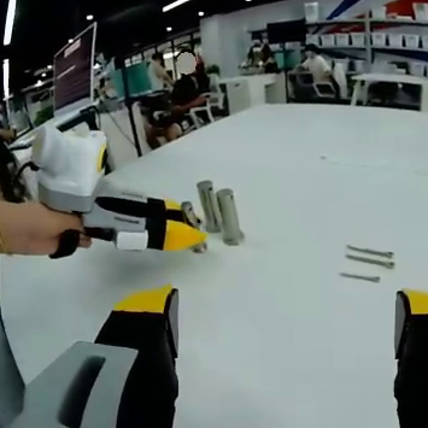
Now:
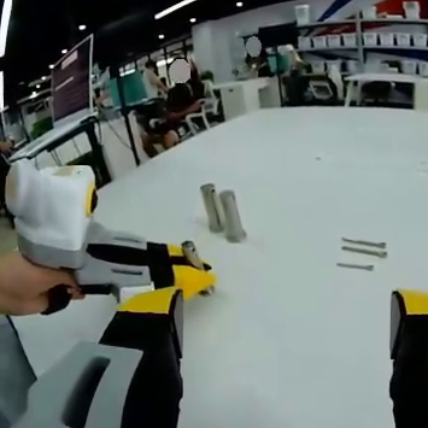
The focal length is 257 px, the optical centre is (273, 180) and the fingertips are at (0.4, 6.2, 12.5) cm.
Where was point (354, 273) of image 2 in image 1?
[359, 284]
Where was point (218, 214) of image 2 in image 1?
[215, 213]
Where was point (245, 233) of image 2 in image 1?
[243, 235]
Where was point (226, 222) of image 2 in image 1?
[222, 223]
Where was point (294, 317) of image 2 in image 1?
[293, 328]
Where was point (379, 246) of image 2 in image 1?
[385, 255]
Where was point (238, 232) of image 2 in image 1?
[235, 233]
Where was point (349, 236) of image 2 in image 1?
[354, 245]
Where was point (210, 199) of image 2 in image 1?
[207, 197]
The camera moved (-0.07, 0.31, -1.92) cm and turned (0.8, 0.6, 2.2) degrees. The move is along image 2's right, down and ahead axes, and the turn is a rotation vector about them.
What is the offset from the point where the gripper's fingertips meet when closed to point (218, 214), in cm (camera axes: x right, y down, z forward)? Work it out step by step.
Same point in image 1: (215, 213)
Lens distortion: small
Without the rotation = (215, 213) rotated by (-0.8, -0.6, -2.2) degrees = (213, 219)
Shift in x = 213 - 218 = -5 px, too small to triangulate
Depth by eye ≈ 33.3 cm
Right of the camera = (x - centre x) × depth / focal length = (218 - 273) × 33.3 / 257 = -7.1 cm
Down from the camera = (y - centre y) × depth / focal length = (214 - 180) × 33.3 / 257 = 4.4 cm
From the fingertips = (right, down, depth) - fingertips = (-7.1, 4.4, 33.3) - (0.4, 6.2, 12.5) = (-7.5, -1.8, 20.8) cm
If I closed now, would that point be between the fingertips? no
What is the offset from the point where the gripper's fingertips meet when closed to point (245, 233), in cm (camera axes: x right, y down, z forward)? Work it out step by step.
Same point in image 1: (243, 235)
Lens distortion: small
Without the rotation = (243, 235) rotated by (-0.8, -0.6, -2.2) degrees = (242, 240)
Shift in y = 240 - 233 = 7 px, too small to triangulate
Depth by eye ≈ 32.3 cm
Right of the camera ≈ -3.6 cm
Down from the camera ≈ 6.8 cm
From the fingertips = (right, down, depth) - fingertips = (-3.6, 6.8, 32.3) - (0.4, 6.2, 12.5) = (-4.0, 0.6, 19.8) cm
If I closed now, would that point be between the fingertips? no
